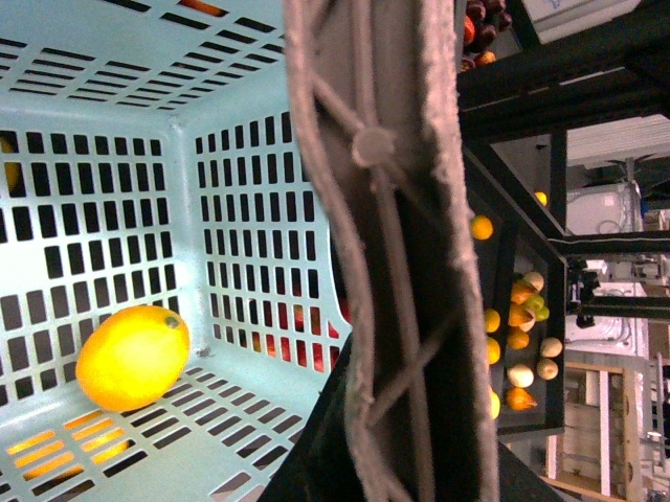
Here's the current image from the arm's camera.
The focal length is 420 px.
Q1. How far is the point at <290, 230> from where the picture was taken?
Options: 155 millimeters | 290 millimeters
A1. 290 millimeters

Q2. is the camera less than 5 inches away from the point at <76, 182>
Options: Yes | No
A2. No

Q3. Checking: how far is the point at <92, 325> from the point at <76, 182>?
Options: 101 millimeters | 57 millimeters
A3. 101 millimeters

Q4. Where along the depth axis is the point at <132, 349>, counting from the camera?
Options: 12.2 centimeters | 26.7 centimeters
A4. 26.7 centimeters

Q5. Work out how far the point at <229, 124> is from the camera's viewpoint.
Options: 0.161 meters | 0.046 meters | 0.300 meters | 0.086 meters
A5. 0.300 meters

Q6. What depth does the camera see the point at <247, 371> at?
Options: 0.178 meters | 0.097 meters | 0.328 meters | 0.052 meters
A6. 0.328 meters

